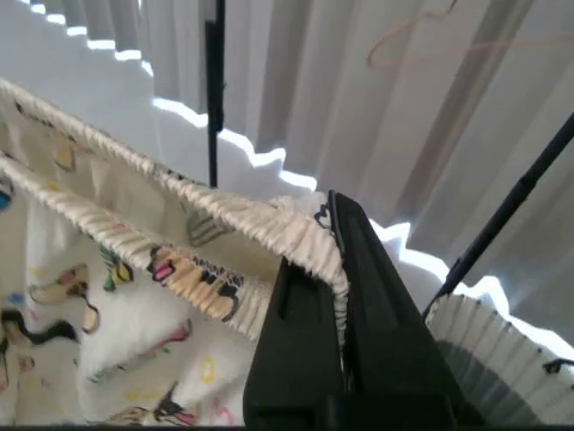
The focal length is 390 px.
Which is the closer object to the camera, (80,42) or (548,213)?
(548,213)

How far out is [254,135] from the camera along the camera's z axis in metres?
1.653

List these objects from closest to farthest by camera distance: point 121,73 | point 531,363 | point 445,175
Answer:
point 531,363, point 445,175, point 121,73

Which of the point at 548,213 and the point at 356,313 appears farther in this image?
the point at 548,213

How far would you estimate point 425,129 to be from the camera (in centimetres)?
116.6

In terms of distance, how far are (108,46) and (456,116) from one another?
1.882m

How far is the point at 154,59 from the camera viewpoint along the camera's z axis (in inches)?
70.30

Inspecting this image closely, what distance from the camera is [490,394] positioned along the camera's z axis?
84.5 centimetres

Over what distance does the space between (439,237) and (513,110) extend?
514mm

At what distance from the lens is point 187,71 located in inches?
68.00

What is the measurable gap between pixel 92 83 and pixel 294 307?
2.146m

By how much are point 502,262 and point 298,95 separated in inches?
35.80

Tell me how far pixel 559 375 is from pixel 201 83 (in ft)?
5.246

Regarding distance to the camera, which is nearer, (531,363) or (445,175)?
(531,363)

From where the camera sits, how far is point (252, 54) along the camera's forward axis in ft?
4.660

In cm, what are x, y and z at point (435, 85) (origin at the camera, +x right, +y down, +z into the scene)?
(41.6, -36.3, 107.0)

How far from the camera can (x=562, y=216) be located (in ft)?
3.367

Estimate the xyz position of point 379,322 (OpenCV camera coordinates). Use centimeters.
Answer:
(2.1, 2.4, 8.6)

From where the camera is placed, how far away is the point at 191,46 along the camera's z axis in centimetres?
162.8

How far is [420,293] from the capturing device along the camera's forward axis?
1344mm

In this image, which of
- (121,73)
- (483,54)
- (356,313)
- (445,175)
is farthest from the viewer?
(121,73)

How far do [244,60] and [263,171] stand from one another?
446 mm

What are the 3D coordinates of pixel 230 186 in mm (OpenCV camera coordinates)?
(-231, -120, 1581)
